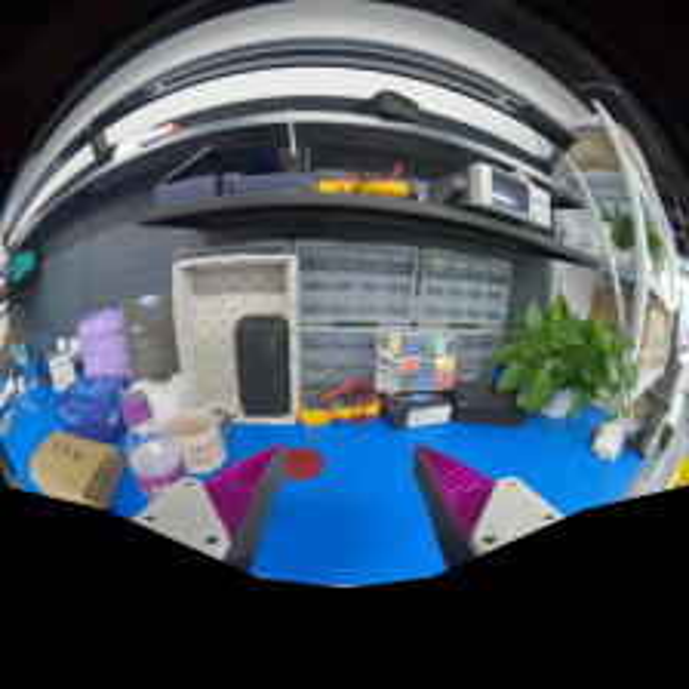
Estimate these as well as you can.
**Question:** How much more distant than the small red disc at pixel [302, 465] is the black box at pixel [262, 364] in centimeters? Leave out the unit.
**Answer:** 7.5

**Question:** The smaller whitish cup at pixel [198, 444] or the spot at [533, 416]: which one is nearer the camera?
**Answer:** smaller whitish cup at pixel [198, 444]

**Question:** Does the spot at [330, 226] appear deeper in the image than the green plant at pixel [564, 355]? (yes/no)
**Answer:** Yes.

**Question:** What depth would a depth sensor at the camera report for the spot at [561, 404] in centimeters? Leave out the unit.
**Answer:** 51.9

